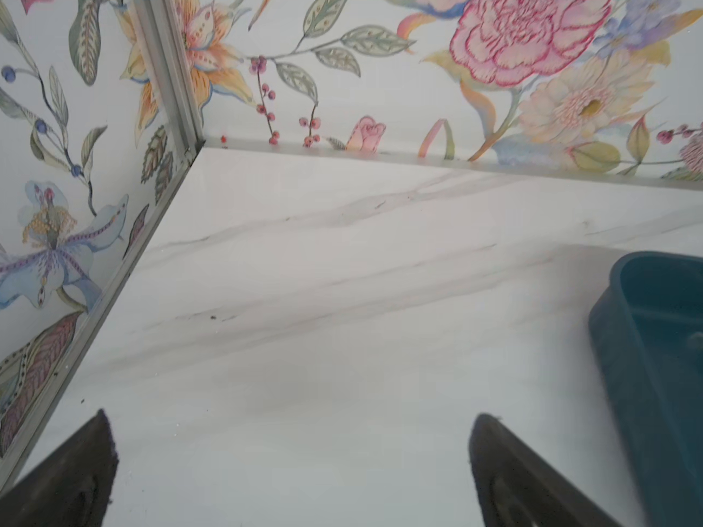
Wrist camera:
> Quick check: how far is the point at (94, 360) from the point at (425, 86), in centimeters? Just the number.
48.7
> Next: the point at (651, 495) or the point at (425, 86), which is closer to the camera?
point at (651, 495)
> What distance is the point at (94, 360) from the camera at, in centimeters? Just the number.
31.2
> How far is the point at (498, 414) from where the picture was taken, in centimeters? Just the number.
33.0
